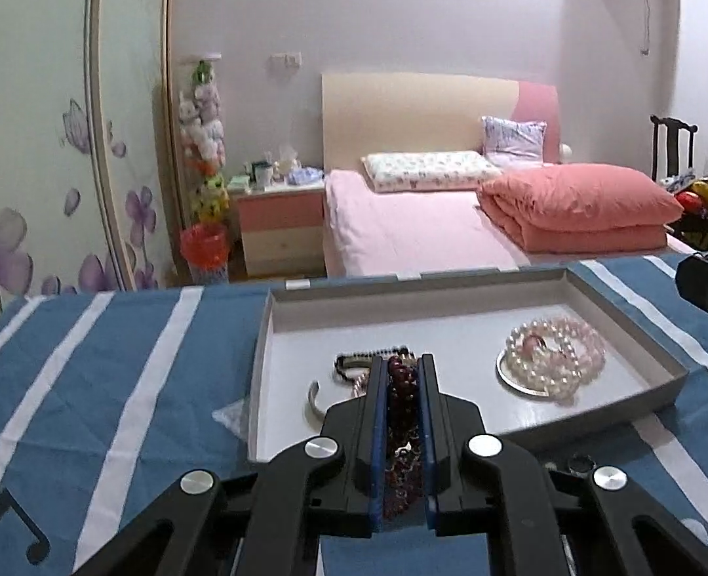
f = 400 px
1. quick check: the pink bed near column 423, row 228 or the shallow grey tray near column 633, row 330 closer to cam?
shallow grey tray
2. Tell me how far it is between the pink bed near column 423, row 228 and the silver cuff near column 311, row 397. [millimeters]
1220
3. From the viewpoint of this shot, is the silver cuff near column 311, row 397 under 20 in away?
Yes
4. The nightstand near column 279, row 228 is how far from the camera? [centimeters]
200.7
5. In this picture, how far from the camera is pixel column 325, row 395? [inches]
11.8
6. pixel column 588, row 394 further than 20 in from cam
No
